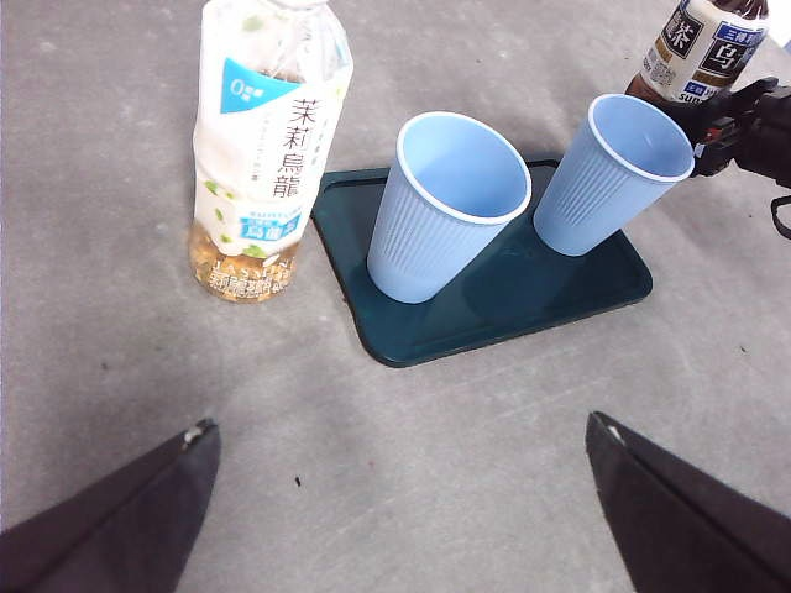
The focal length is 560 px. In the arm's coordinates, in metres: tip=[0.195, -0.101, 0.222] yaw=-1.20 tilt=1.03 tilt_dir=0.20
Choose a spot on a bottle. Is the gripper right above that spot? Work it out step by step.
Bottle: pixel (276, 56)
Going straight down, the gripper lands: below the picture
Error right in the picture ≈ -0.050 m
Error up in the picture ≈ 0.167 m
Picture right, in the arm's axes = (cos(yaw), sin(yaw)) = (cos(-1.20), sin(-1.20)) = (0.362, -0.932)
Picture up, in the arm's axes = (-sin(yaw), cos(yaw)) = (0.932, 0.362)
Move = error right × picture right + error up × picture up = -0.050 × (0.362, -0.932) + 0.167 × (0.932, 0.362) = (0.138, 0.107) m
New position = tip + move = (0.195, -0.101) + (0.138, 0.107) = (0.333, 0.006) m
Length of the move = √(0.138² + 0.107²) = 0.175 m
Lined up (within 0.02 m)? 0.175 ≥ 0.02, so no
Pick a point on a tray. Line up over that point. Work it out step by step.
Tray: pixel (520, 289)
Going straight down, the gripper lands: below the picture
Error right in the picture ≈ 0.143 m
Error up in the picture ≈ 0.211 m
Picture right, in the arm's axes = (cos(yaw), sin(yaw)) = (cos(-1.20), sin(-1.20)) = (0.362, -0.932)
Picture up, in the arm's axes = (-sin(yaw), cos(yaw)) = (0.932, 0.362)
Move = error right × picture right + error up × picture up = 0.143 × (0.362, -0.932) + 0.211 × (0.932, 0.362) = (0.248, -0.057) m
New position = tip + move = (0.195, -0.101) + (0.248, -0.057) = (0.443, -0.158) m
Length of the move = √(0.248² + (-0.057)²) = 0.254 m
Lined up before the move (within 0.02 m)? 0.254 ≥ 0.02, so no
